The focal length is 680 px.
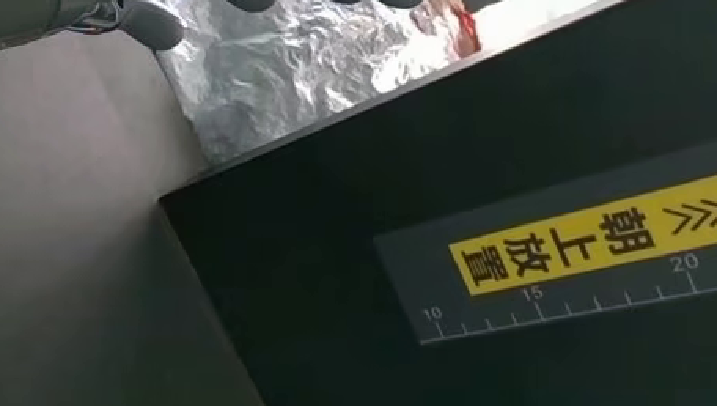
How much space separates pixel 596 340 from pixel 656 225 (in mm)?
48

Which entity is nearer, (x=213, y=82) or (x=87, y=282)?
(x=87, y=282)

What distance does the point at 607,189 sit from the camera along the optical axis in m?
0.234

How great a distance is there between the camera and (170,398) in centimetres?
27.6

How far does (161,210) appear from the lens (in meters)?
0.306

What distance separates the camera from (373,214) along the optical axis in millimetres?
269

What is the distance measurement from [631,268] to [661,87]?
0.061m

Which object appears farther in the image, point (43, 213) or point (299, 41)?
point (299, 41)

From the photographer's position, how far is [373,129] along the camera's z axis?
0.257 metres

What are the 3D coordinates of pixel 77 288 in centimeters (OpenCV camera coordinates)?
(-10.9, 3.4, 25.2)

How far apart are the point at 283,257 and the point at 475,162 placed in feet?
0.307

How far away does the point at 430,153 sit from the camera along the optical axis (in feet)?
0.826

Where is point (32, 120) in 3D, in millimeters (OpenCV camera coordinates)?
(-131, -33, 256)

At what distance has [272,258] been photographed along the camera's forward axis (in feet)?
0.965

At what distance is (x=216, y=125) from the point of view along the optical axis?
35.1cm

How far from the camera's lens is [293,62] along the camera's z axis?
37.7cm

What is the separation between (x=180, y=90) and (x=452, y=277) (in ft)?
0.572

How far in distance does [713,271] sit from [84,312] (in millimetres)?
218

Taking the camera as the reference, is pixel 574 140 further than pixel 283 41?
No

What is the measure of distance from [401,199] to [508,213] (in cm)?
3.9

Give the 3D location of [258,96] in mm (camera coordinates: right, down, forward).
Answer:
(-55, -58, 362)
